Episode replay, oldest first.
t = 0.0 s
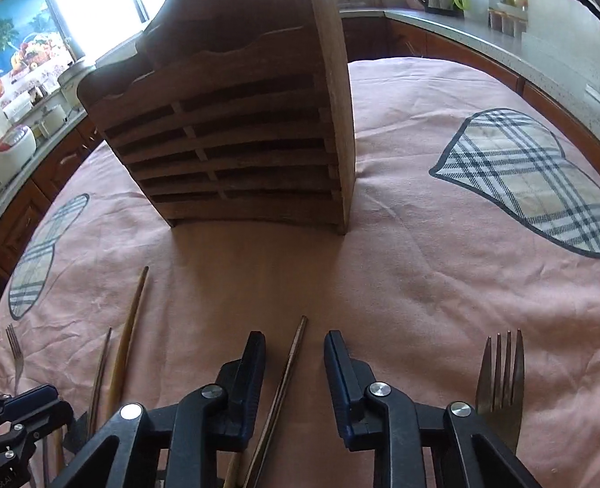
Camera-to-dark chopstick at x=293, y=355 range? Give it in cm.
11.1
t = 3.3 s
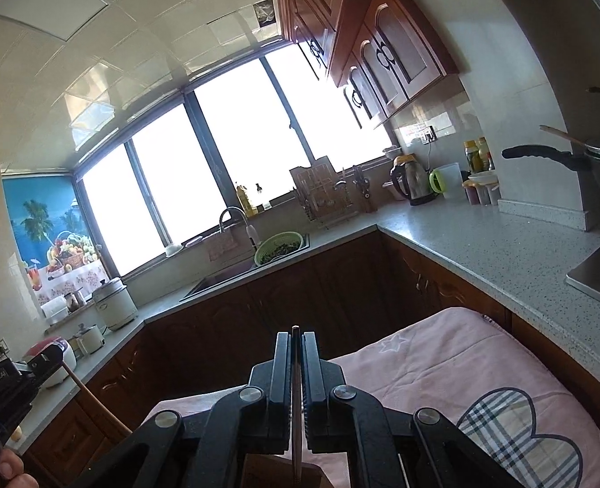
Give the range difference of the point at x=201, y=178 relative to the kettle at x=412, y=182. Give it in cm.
59.9
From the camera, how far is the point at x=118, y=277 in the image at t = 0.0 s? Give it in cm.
16.6
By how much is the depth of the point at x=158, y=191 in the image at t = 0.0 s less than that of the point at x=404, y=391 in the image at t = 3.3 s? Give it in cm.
16.3
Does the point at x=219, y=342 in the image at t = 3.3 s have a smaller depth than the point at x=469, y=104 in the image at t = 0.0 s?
No.
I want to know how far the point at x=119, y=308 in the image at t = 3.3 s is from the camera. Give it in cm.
134.3
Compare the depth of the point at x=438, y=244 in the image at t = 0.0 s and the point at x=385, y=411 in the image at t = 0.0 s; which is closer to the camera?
point at x=385, y=411 in the image at t = 0.0 s
